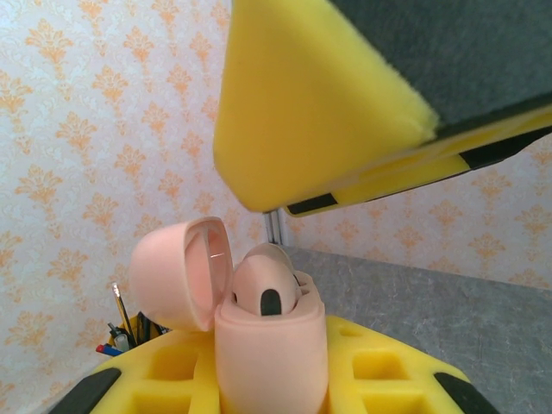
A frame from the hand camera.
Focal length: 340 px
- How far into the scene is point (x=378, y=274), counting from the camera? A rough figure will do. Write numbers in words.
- Six hundred fifty-nine millimetres.
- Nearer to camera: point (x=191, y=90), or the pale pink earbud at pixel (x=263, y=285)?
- The pale pink earbud at pixel (x=263, y=285).
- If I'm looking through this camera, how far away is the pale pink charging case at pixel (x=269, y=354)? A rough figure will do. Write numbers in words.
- Fifty-two millimetres.
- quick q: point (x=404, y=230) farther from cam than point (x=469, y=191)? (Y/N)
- Y.
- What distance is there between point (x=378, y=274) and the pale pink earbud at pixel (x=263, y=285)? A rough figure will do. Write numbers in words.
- Six hundred forty-six millimetres.
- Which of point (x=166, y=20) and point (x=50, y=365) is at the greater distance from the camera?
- Point (x=166, y=20).
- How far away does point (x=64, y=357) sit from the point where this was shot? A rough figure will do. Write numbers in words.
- Five hundred five millimetres.
